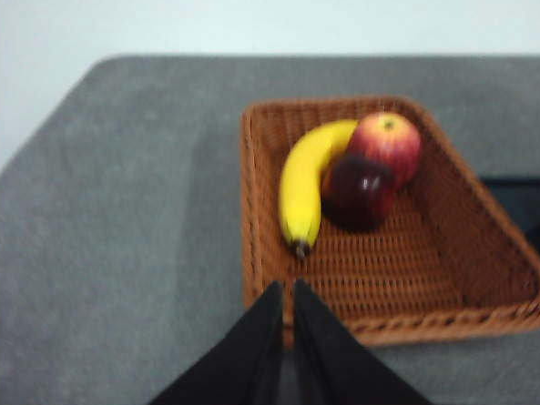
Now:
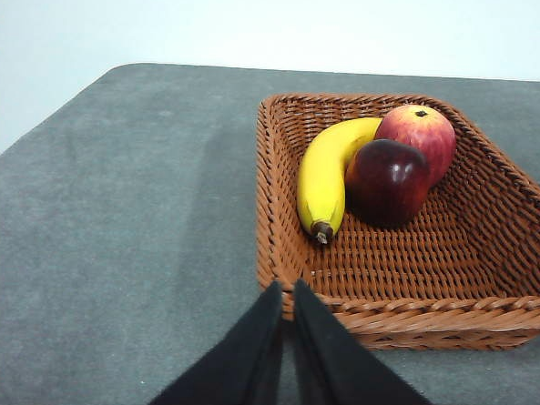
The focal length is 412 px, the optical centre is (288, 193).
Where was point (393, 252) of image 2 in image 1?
[365, 255]
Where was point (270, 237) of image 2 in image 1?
[253, 263]
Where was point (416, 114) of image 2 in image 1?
[385, 125]
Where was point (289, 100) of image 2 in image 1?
[268, 107]
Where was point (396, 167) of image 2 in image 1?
[365, 184]
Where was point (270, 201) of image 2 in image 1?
[252, 225]
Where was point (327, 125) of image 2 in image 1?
[305, 130]
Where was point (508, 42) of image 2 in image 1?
[483, 18]
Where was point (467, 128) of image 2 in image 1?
[432, 135]
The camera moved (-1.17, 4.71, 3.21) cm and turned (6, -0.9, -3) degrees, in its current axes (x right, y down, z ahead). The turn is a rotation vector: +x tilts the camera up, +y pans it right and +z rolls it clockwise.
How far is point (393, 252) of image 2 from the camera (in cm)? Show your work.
Match in image 1: (365, 255)
Lens distortion: small
With the camera's turn undone = (365, 255) rotated by (-6, 0.9, 3) degrees = (369, 305)
Parallax in y = 305 - 252 = 53 px
Pixels from centre = 305 - 193 = 112 px
Depth = (focal length × move down - pixels from centre × move ahead) / parallax = (412 × 4.71 - 112 × 3.21) / 53 = (1940.52 - 359.52) / 53 = 1581 / 53 = 29.8 cm
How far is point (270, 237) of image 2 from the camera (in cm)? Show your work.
Match in image 1: (253, 263)
Lens distortion: small
With the camera's turn undone = (253, 263) rotated by (-6, 0.9, 3) degrees = (254, 306)
Parallax in y = 306 - 237 = 69 px
Pixels from centre = 306 - 193 = 113 px
Depth = (focal length × move down - pixels from centre × move ahead) / parallax = (412 × 4.71 - 113 × 3.21) / 69 = (1940.52 - 362.73) / 69 = 1577.79 / 69 = 22.9 cm
